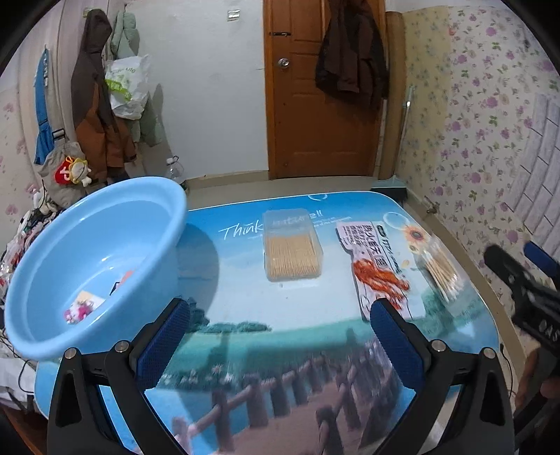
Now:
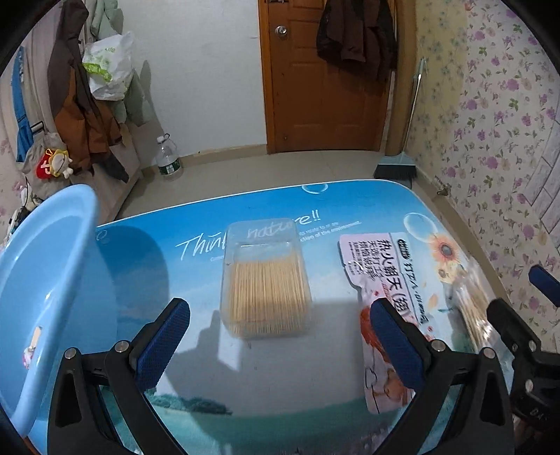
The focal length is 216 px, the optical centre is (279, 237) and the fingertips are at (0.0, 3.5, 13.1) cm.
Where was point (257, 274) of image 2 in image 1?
[284, 244]
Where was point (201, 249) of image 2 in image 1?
[239, 232]
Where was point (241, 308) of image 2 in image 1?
[275, 263]
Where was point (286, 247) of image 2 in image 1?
[302, 230]
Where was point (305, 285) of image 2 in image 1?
[318, 250]
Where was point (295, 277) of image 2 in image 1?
[310, 245]
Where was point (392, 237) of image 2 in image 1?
[372, 223]
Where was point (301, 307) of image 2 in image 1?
[315, 262]
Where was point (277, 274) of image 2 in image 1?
[298, 243]
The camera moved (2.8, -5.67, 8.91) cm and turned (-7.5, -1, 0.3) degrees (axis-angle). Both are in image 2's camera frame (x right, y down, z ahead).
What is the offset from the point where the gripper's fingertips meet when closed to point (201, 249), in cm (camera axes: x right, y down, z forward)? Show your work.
Same point in image 1: (239, 232)
Lens distortion: small
Corrected for the turn = (239, 232) rotated by (7.5, 1, -0.3) degrees = (242, 204)
Disparity in y = 204 - 249 = -45 px
Pixels from centre = 204 - 237 = -33 px
Depth = (focal length * move down - pixels from centre * move ahead) / disparity = (216 * (-5.67) - (-33) * 8.91) / (-45) = (-1224.72 - (-294.03)) / (-45) = -930.69 / (-45) = 20.7 cm
Right of the camera ≈ -7.8 cm
Down from the camera ≈ 1.2 cm
From the fingertips = (right, down, depth) - fingertips = (-7.8, 1.2, 20.7) - (0.0, 3.5, 13.1) = (-7.8, -2.3, 7.6) cm
Between the fingers? no
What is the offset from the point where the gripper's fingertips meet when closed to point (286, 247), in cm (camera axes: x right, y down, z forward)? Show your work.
Same point in image 1: (302, 230)
Lens distortion: small
Corrected for the turn = (302, 230) rotated by (7.5, 1, -0.3) degrees = (306, 201)
Disparity in y = 201 - 247 = -46 px
Pixels from centre = 201 - 237 = -36 px
Depth = (focal length * move down - pixels from centre * move ahead) / disparity = (216 * (-5.67) - (-36) * 8.91) / (-46) = (-1224.72 - (-320.76)) / (-46) = -903.96 / (-46) = 19.7 cm
Right of the camera = (x - centre x) * depth / focal length = (286 - 279) * 19.7 / 216 = 0.6 cm
Down from the camera = (y - centre y) * depth / focal length = (247 - 237) * 19.7 / 216 = 0.9 cm
From the fingertips = (right, down, depth) - fingertips = (0.6, 0.9, 19.7) - (0.0, 3.5, 13.1) = (0.6, -2.6, 6.6) cm
Between the fingers? no
